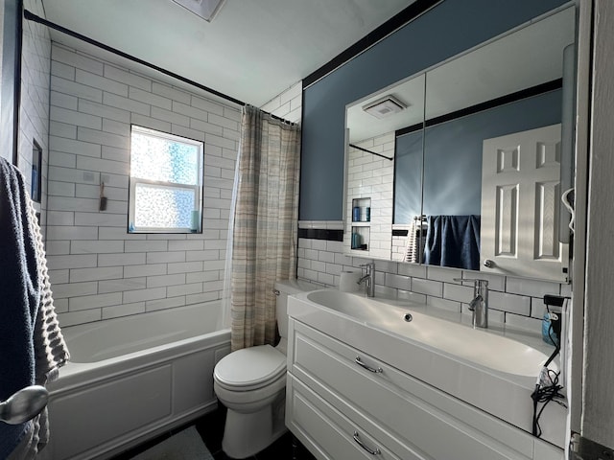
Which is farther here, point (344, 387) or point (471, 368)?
point (344, 387)

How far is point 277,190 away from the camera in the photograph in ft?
6.90

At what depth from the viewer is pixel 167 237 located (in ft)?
8.12

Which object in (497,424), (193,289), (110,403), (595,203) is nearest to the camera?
(595,203)

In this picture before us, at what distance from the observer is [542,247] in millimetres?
1044

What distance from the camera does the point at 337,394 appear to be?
4.08 feet

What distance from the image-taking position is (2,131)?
97 centimetres

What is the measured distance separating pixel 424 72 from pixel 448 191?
2.26 ft

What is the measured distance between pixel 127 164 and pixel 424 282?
8.15 ft

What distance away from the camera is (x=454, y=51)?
1.35 meters

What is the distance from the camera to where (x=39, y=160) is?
172 centimetres

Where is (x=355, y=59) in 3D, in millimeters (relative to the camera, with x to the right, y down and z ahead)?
(340, -1197, 1831)

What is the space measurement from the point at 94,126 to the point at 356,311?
2.46 meters

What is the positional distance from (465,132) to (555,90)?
1.09 ft

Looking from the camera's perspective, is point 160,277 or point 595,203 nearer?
point 595,203

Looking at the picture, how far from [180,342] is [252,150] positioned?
55.1 inches

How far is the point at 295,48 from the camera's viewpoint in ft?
6.16

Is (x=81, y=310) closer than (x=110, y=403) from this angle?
No

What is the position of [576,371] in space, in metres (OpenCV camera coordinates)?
(0.38, 0.20, 0.37)

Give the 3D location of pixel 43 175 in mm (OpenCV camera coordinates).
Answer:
(-1860, -383, 1841)

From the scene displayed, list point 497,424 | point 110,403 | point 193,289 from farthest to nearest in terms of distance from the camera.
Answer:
point 193,289
point 110,403
point 497,424

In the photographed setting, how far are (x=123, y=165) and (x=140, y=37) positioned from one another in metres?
0.97

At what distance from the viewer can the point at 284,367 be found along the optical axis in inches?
64.5
